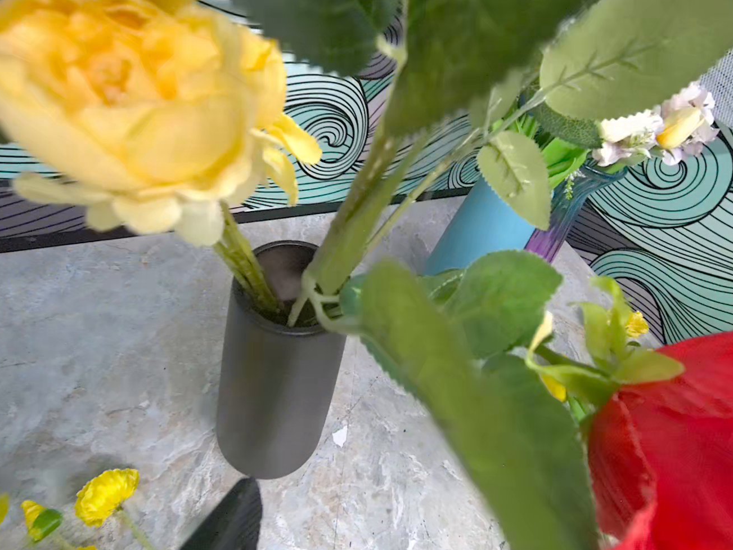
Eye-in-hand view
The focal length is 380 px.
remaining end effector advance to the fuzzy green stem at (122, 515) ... 12.6 centimetres
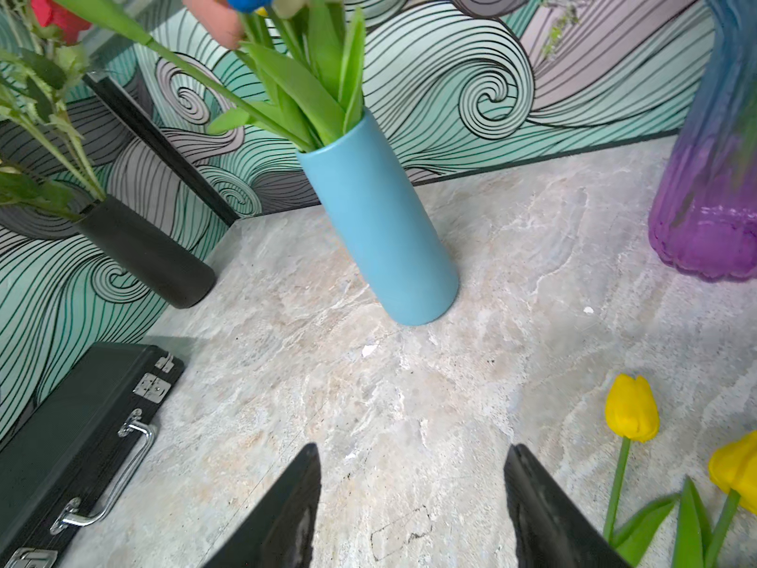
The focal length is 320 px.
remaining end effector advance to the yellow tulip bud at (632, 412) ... 10.6 centimetres
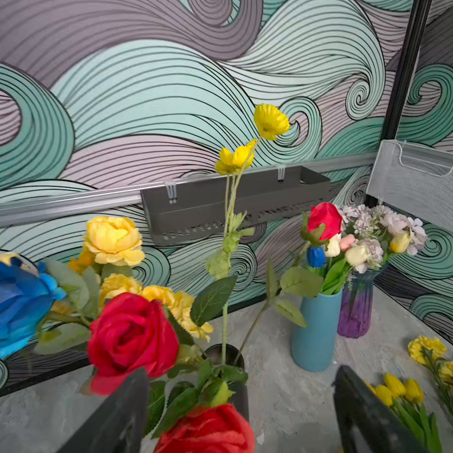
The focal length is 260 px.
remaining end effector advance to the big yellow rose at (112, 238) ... 16.9 centimetres
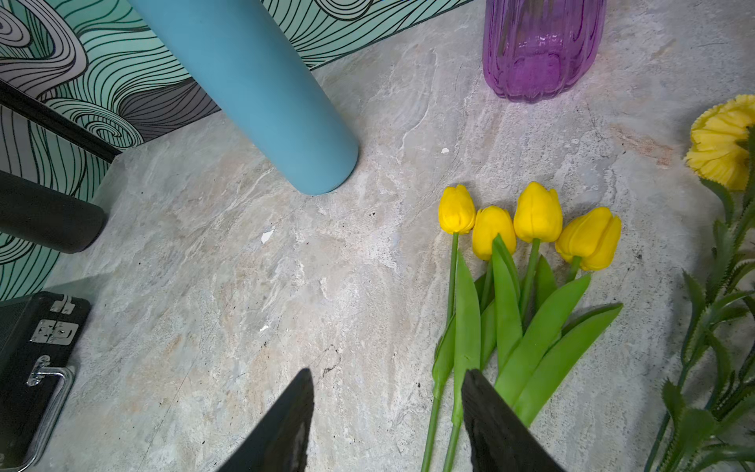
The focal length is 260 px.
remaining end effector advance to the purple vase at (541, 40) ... 22.3 centimetres
